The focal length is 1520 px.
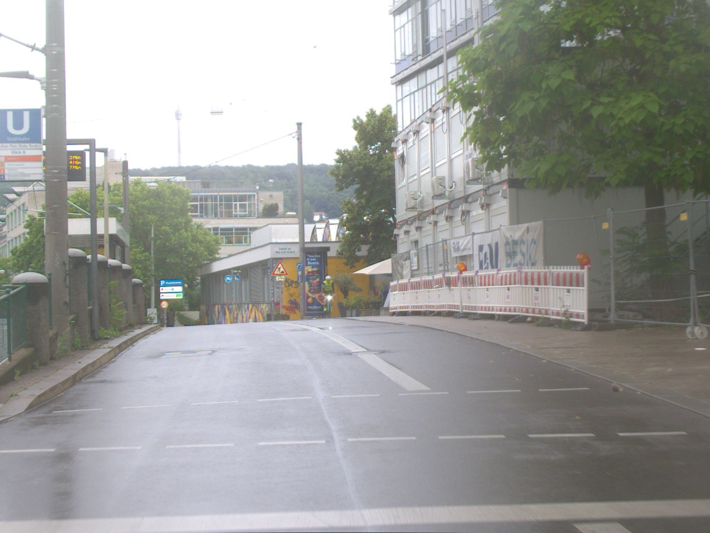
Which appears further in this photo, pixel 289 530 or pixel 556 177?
pixel 556 177

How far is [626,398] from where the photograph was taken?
48.1 ft

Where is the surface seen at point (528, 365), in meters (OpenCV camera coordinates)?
(2.16, 1.23, 18.97)

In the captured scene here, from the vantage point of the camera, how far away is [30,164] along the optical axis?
23.3m

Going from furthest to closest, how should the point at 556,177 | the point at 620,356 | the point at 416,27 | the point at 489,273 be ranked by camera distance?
1. the point at 416,27
2. the point at 489,273
3. the point at 556,177
4. the point at 620,356

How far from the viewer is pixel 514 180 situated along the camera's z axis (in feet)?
110

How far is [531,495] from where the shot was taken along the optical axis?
9.24m

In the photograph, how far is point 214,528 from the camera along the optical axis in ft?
27.2

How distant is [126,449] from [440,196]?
3272cm

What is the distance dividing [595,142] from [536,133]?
239cm

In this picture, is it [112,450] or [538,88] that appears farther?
[538,88]

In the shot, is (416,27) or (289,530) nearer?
(289,530)

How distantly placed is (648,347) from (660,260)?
12454mm

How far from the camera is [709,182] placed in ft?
93.0

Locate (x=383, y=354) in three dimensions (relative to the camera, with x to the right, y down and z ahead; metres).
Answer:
(0.41, 1.26, 21.89)

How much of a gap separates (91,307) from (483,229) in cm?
1400

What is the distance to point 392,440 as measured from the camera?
1184 centimetres

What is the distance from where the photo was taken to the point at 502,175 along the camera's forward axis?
3479 centimetres

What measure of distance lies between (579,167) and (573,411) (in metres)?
14.0

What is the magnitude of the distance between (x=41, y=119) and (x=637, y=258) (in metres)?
11.1

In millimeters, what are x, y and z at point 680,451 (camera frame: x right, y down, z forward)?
(2466, 1394, 11568)

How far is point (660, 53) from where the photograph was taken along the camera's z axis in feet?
98.9

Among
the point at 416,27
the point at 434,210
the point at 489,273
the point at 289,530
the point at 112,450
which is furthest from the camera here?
the point at 416,27
